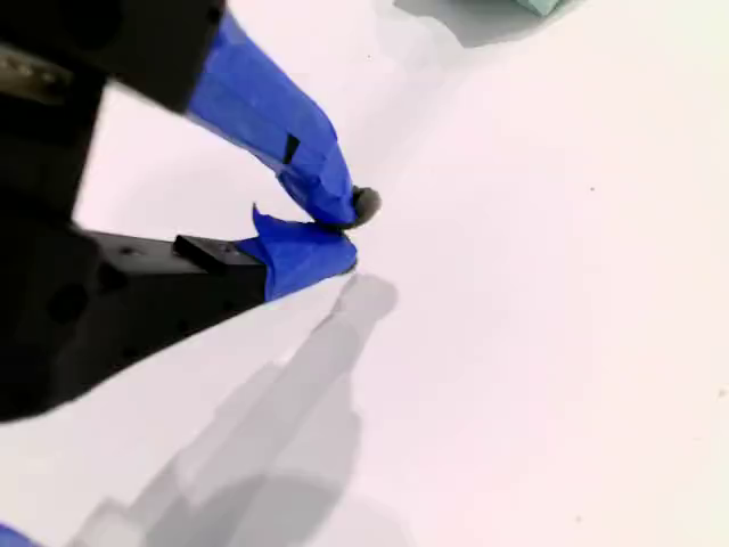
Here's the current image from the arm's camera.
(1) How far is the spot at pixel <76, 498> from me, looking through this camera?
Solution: 14.8 cm.
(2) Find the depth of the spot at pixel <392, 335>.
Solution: 13.4 cm.
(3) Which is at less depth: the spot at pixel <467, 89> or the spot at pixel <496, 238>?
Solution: The spot at pixel <496, 238>.
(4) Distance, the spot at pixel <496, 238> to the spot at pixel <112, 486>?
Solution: 14.7 cm.
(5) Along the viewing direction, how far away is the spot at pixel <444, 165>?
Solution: 15.5 cm.
